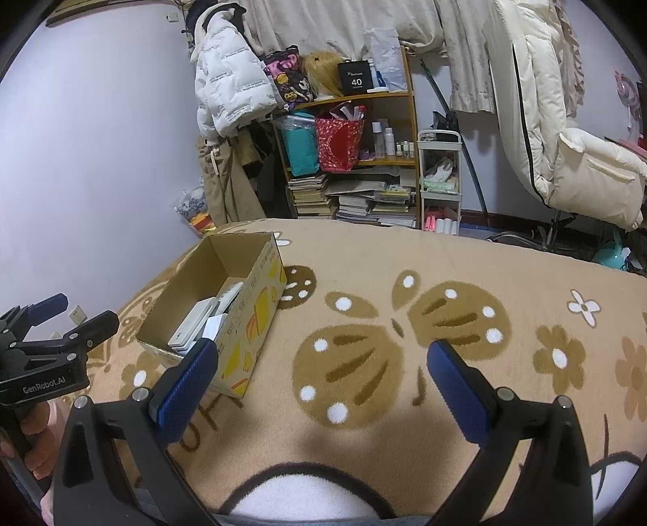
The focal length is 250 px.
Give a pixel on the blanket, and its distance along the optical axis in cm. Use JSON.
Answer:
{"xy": [404, 323], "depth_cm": 34.8}

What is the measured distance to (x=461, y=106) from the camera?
826 mm

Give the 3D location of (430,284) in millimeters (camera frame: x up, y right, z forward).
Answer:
(-26, 184, 395)

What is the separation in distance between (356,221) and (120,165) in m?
1.33

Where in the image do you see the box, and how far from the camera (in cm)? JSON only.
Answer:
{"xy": [259, 283], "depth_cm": 34.7}

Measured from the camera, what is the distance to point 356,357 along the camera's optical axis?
321 millimetres

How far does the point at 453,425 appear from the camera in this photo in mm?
212

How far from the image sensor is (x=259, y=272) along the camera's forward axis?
13.76 inches

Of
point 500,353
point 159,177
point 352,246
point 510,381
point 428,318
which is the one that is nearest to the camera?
point 510,381

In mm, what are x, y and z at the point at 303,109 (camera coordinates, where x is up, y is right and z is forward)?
(763, -90, 1018)

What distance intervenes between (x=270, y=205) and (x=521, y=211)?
1502 millimetres

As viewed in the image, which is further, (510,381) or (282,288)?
(282,288)

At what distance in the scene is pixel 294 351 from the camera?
0.34 metres

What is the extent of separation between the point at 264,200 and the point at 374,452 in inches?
56.21

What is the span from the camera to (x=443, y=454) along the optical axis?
18.9cm

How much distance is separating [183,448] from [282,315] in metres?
0.27

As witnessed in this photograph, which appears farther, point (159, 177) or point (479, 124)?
point (159, 177)

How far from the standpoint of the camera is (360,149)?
109.6cm

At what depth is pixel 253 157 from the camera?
121.5cm
